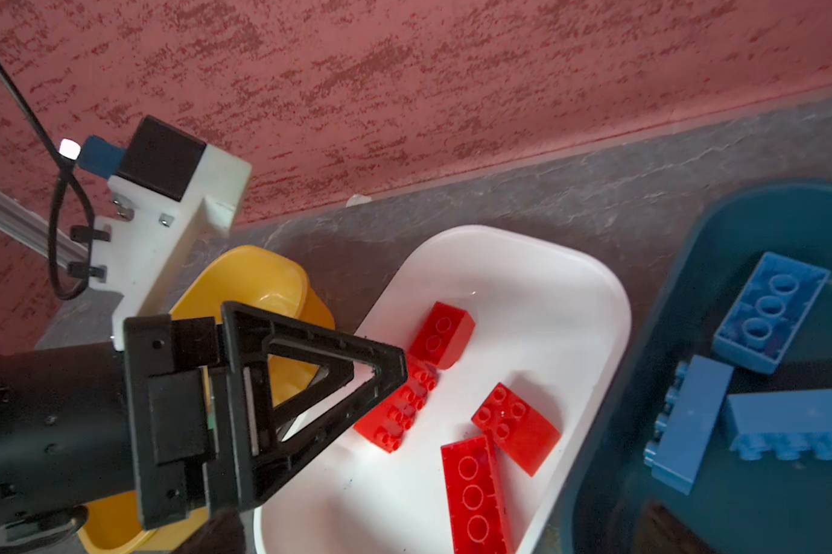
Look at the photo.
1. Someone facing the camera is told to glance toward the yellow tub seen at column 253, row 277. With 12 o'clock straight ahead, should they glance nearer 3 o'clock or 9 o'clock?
3 o'clock
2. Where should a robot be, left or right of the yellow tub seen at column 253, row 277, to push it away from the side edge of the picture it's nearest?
left
